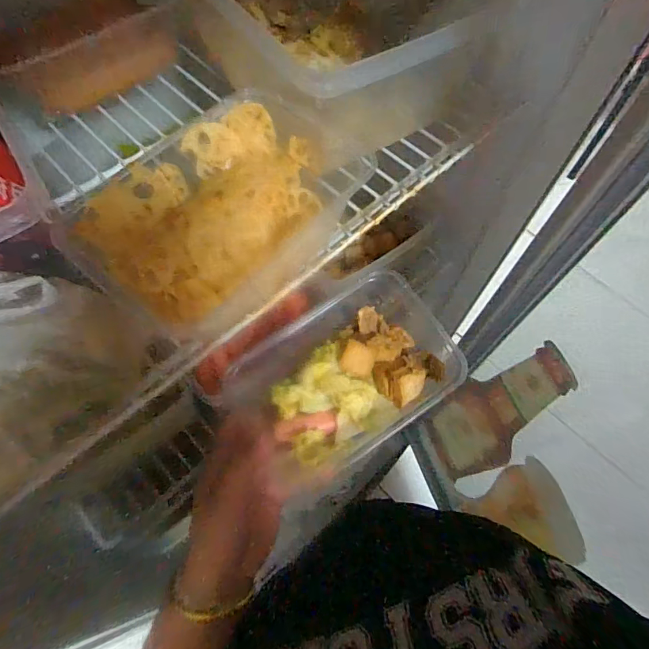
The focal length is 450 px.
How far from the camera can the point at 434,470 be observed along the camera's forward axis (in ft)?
3.996

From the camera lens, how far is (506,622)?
0.326 meters

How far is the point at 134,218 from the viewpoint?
276 millimetres

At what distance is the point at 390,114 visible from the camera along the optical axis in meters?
0.365

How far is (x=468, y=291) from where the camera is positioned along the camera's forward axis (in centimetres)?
58.5

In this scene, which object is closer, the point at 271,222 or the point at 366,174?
the point at 271,222

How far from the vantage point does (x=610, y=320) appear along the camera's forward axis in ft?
1.843

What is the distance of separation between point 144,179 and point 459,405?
78.8 cm

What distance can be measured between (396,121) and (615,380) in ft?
1.473

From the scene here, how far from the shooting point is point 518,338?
0.694 m

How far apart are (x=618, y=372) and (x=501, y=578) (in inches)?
14.12

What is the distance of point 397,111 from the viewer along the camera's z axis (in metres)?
0.367

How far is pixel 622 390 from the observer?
1.851ft

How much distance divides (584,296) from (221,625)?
1.831ft

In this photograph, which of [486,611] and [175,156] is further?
[486,611]

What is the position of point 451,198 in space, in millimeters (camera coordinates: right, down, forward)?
(153, -152, 536)

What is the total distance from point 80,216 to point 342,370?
8.17 inches

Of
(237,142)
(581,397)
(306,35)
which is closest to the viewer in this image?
(237,142)

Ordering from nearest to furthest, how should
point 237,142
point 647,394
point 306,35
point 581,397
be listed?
point 237,142, point 306,35, point 647,394, point 581,397

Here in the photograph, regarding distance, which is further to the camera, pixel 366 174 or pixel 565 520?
pixel 565 520

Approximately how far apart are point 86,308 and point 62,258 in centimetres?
3.2

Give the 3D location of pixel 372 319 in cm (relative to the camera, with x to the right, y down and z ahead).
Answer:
(4.3, -0.4, 40.3)

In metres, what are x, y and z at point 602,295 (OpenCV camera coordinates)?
(0.351, -0.037, 0.563)
